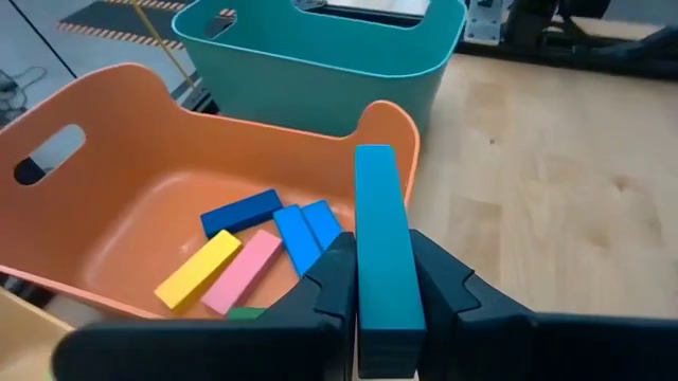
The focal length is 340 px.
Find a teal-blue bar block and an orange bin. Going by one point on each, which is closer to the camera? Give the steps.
Teal-blue bar block: pixel (377, 212), depth: about 9.6 cm
Orange bin: pixel (126, 201), depth: about 32.4 cm
Comparison: 9.6 < 32.4
Closer to the camera: teal-blue bar block
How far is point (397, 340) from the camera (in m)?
0.07
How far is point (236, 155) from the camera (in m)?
0.34
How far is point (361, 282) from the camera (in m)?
0.08
